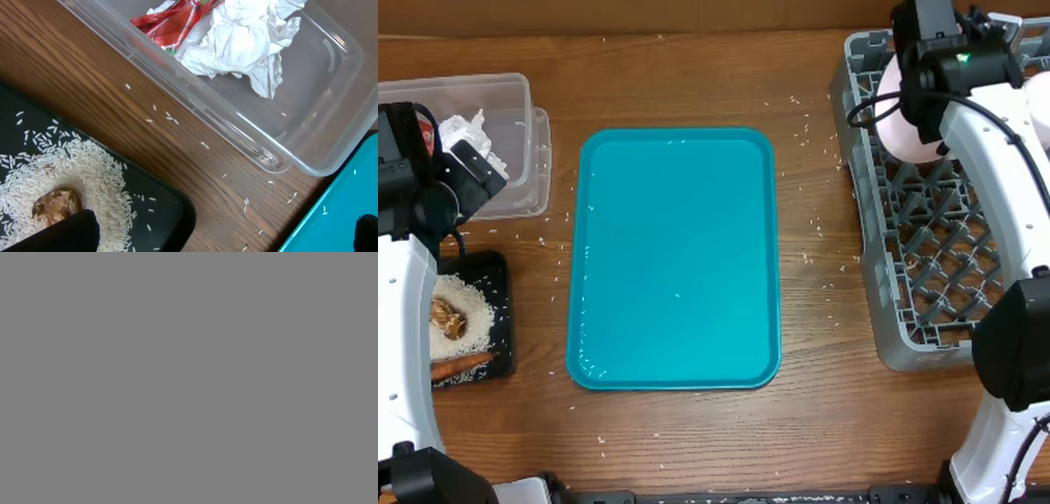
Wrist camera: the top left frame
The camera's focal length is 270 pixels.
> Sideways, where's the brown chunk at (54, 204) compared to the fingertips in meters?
0.154 m left
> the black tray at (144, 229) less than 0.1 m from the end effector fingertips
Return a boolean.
False
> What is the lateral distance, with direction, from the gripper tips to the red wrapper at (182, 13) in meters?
0.041 m left
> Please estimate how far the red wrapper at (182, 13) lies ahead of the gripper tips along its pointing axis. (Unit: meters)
0.191 m
